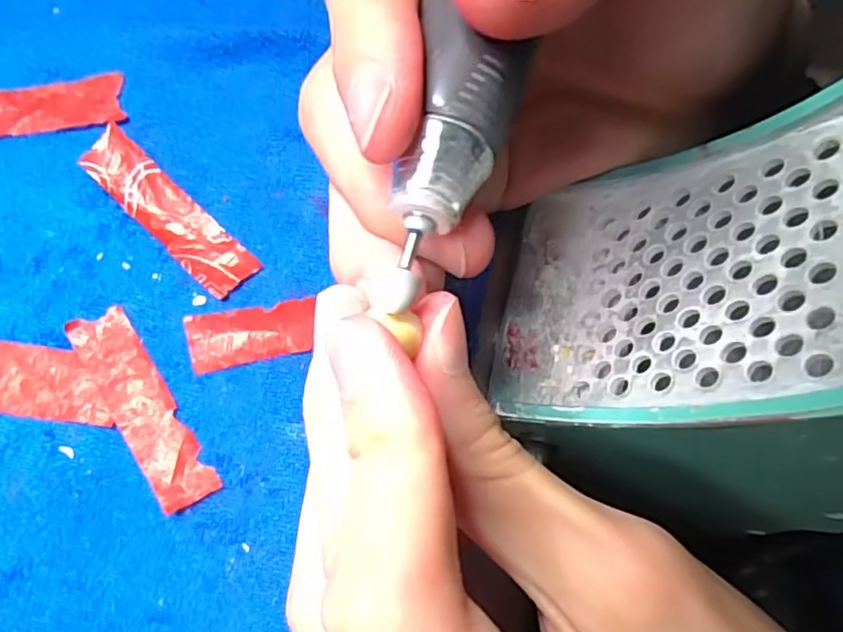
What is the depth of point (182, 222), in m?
0.17
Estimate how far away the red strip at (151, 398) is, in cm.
16.1
